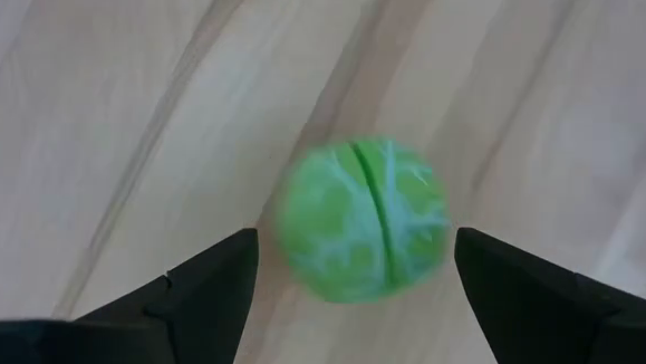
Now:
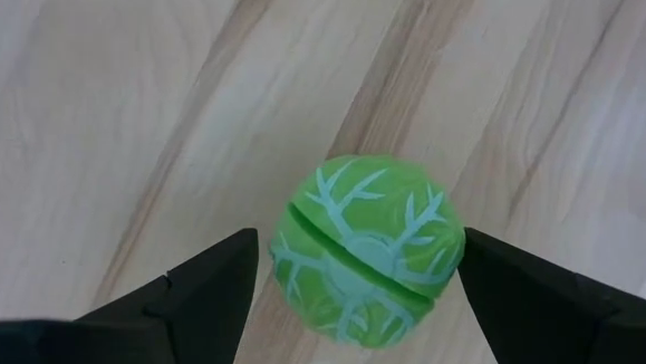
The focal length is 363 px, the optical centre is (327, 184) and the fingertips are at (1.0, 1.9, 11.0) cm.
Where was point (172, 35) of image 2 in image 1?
[159, 17]
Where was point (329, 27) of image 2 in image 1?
[303, 16]
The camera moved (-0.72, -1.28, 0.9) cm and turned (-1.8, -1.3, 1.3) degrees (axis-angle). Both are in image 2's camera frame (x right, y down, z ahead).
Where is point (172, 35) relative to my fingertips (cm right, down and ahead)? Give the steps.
Match in image 1: (159, 17)
Lens distortion: small
Without the rotation = (159, 17) rotated by (1.8, 1.3, -1.3) degrees = (163, 9)
Parallax in y = 9 − 35 = -26 px
Pixels from centre = 9 − 184 = -175 px
Depth = (focal length × move down − pixels from centre × move ahead) / parallax = (363 × (-1.28) − (-175) × 0.9) / (-26) = (-464.64 − (-157.5)) / (-26) = -307.14 / (-26) = 11.8 cm
Right of the camera = (x − centre x) × depth / focal length = (172 − 327) × 11.8 / 363 = -5.0 cm
Down from the camera = (y − centre y) × depth / focal length = (35 − 184) × 11.8 / 363 = -4.8 cm
From the fingertips = (right, down, depth) − fingertips = (-5.0, -4.8, 11.8) − (1.0, 1.9, 11.0) = (-6.0, -6.7, 0.8) cm
If I closed now, would that point be between the fingertips? no
